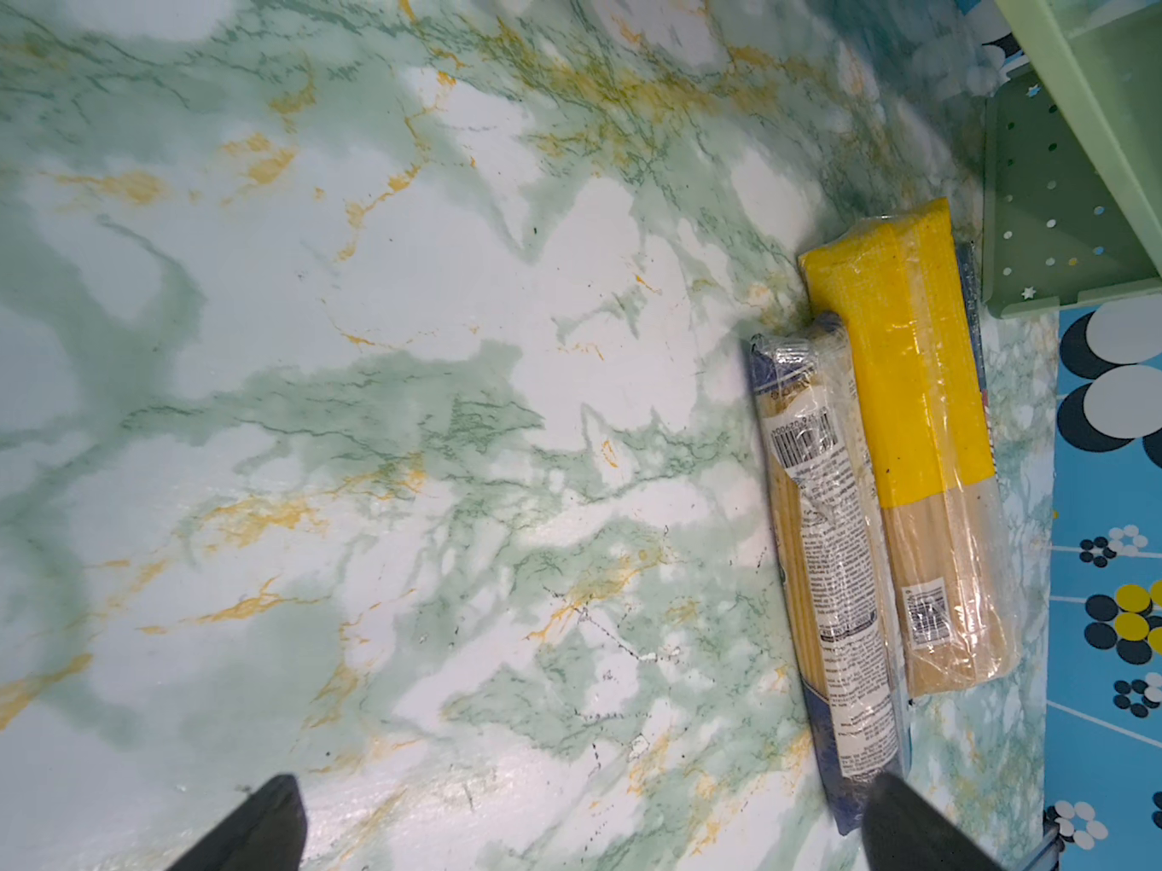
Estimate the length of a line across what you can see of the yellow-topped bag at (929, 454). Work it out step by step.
True size ≈ 25.7 cm
Edges: (871, 220), (986, 680)
Apparent size = √((986 - 871)² + (680 - 220)²) = 474 px
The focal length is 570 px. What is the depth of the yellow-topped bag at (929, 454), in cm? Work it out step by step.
Depth = focal length · true size / apparent size = 570 · 25.7 / 474 = 30.9 cm
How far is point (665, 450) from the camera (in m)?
0.258
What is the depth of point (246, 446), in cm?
15.6
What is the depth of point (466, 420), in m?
0.196
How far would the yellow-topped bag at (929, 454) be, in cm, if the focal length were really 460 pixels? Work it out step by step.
Depth = focal length · true size / apparent size = 460 · 25.7 / 474 = 24.9 cm
